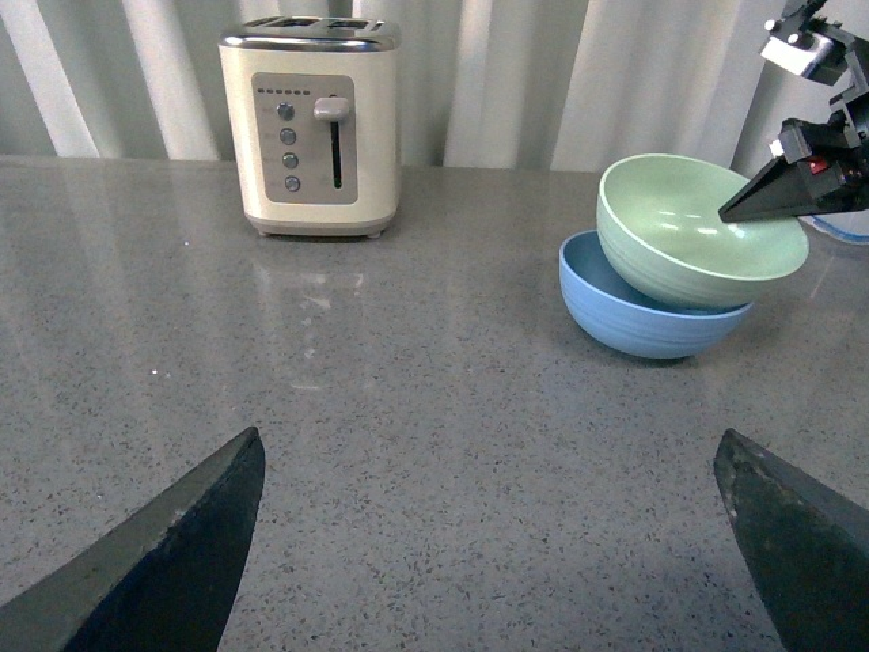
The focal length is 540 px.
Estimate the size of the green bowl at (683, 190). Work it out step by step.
Physical span ~ 13.7 cm
Opposite edges: (597, 223), (807, 242)
Apparent span = sqrt((807 - 597)**2 + (242 - 223)**2) = 211 px
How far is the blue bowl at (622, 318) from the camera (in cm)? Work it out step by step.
Physical span ~ 11.2 cm
Opposite edges: (560, 268), (716, 342)
Apparent span = sqrt((716 - 560)**2 + (342 - 268)**2) = 173 px
Distance from the camera = focal length * physical span / apparent span = 540 * 11.2 / 173 = 35.0 cm
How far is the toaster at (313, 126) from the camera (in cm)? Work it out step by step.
Physical span ~ 14.5 cm
Opposite edges: (231, 126), (397, 126)
Apparent span = 397 - 231 = 166 px
Distance from the camera = focal length * physical span / apparent span = 540 * 14.5 / 166 = 47.2 cm
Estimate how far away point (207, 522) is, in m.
0.079
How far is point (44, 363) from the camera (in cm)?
36.1
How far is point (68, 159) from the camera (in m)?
0.765
